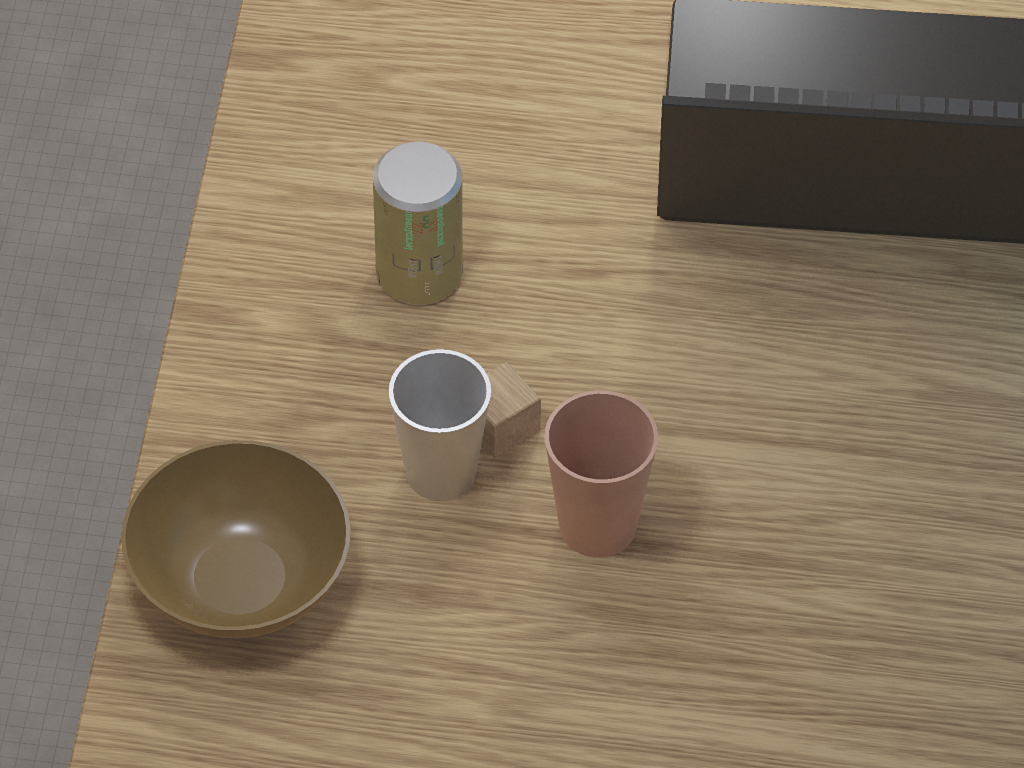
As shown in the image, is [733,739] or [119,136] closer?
[733,739]

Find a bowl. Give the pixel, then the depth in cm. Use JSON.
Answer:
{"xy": [236, 538], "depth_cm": 303.2}

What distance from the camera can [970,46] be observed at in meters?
3.300

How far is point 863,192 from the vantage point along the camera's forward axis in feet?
10.281

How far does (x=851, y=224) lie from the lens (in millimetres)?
3191

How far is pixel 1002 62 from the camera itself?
3.291 meters

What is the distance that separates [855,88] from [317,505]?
58.0 centimetres

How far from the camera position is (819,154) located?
121.12 inches

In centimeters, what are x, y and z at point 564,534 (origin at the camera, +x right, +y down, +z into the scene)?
(3.8, 10.9, 302.6)

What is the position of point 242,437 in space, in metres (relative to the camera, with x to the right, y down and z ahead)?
(-0.199, 0.039, 3.090)

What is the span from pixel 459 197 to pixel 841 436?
33.3 cm

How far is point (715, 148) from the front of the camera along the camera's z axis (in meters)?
3.081

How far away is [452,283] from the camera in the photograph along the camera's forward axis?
3155mm

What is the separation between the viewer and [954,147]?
3.047 meters

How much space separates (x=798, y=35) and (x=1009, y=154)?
0.309 metres

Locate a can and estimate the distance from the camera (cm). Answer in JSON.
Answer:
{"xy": [418, 222], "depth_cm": 307.6}

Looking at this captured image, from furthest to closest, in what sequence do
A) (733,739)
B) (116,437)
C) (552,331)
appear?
(116,437), (552,331), (733,739)

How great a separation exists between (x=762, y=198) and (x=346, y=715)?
0.526 meters
